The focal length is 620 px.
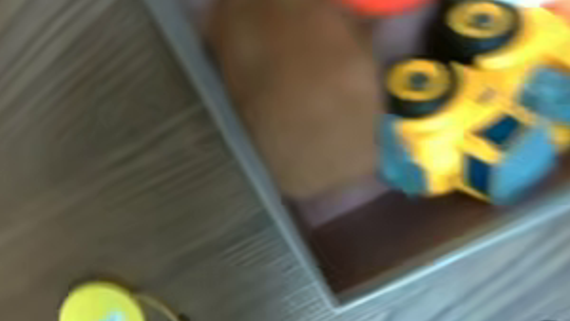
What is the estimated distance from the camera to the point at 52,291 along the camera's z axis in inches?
14.09

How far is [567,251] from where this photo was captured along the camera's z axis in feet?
1.227

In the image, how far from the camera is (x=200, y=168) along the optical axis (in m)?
0.344

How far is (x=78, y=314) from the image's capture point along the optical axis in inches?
13.91

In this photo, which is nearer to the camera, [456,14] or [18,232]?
[456,14]

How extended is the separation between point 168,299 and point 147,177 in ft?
0.248

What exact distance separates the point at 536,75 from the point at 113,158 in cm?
21.6

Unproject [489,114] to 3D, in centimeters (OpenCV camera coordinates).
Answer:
(8.4, -1.9, 26.3)

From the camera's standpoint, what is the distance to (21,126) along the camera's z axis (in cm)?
33.0

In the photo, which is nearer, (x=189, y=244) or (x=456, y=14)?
(x=456, y=14)

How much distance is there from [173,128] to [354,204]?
0.109m

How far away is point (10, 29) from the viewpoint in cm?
31.5

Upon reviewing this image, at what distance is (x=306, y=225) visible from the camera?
1.168 ft

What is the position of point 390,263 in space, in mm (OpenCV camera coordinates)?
(46, 45, 282)

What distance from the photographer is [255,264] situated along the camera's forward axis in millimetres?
362

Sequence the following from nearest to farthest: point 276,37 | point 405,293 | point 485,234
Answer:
1. point 276,37
2. point 485,234
3. point 405,293

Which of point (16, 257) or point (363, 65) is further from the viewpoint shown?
point (16, 257)

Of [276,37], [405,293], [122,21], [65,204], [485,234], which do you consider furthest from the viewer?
[405,293]

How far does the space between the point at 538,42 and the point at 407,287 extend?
0.164 metres

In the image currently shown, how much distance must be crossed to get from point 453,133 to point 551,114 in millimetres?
43

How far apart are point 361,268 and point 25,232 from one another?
7.60 inches

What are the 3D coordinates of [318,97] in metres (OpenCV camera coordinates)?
(0.013, -0.025, 0.250)

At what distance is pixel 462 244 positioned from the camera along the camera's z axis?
271 mm
